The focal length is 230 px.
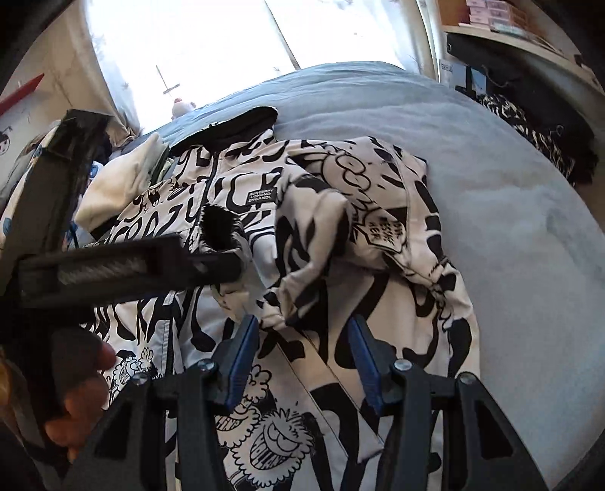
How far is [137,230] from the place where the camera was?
0.370 m

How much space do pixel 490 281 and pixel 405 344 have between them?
0.107 metres

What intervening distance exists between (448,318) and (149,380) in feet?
0.602

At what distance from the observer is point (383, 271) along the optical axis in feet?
0.627

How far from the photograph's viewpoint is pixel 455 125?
0.330 m

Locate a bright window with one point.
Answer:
[189, 45]

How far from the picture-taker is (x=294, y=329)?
0.178 metres

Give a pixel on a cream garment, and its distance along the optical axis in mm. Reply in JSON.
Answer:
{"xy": [121, 189], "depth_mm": 428}

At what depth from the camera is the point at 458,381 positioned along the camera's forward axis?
0.205 ft

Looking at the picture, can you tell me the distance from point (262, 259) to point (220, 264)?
118 millimetres

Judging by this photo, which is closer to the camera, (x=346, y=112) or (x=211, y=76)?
(x=346, y=112)

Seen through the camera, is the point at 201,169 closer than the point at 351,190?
No

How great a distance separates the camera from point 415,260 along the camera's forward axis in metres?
0.167

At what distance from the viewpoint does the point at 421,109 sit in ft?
1.284

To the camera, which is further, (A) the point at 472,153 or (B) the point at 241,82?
(B) the point at 241,82

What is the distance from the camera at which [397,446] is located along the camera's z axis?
0.041 m

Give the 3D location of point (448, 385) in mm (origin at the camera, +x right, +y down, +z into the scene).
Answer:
(54, 47, 65)

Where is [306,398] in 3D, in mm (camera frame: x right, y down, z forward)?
(2, 97, 143)

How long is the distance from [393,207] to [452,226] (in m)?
0.082
